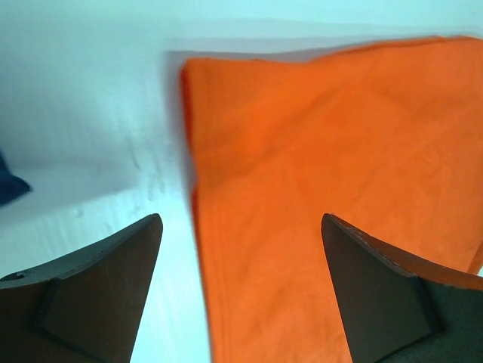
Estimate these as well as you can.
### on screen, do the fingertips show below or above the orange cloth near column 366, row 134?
In the picture, the fingertips are below the orange cloth near column 366, row 134.

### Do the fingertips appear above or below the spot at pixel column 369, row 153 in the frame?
In the frame, the fingertips are below the spot at pixel column 369, row 153.

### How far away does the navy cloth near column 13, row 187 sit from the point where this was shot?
12.3 cm from the camera.

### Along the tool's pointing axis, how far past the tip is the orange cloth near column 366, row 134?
11.2 cm from the fingertips.

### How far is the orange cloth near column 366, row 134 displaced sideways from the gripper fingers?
Just about 10.6 cm to the right.

